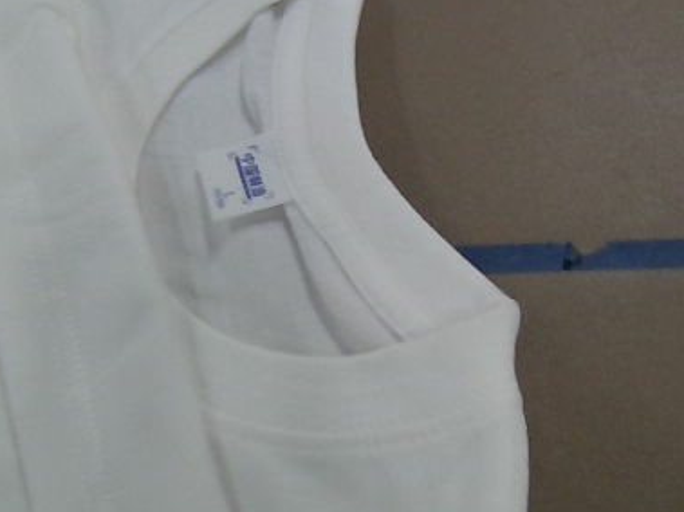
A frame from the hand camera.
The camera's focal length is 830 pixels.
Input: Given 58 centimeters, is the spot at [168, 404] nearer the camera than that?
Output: Yes
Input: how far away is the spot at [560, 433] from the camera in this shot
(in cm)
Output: 22.5 centimeters
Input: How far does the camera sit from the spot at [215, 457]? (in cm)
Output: 22.9 centimeters
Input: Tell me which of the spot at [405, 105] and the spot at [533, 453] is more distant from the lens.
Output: The spot at [405, 105]
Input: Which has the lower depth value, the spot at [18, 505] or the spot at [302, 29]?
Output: The spot at [18, 505]
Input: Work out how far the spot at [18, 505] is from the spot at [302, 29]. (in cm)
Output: 17.1 centimeters
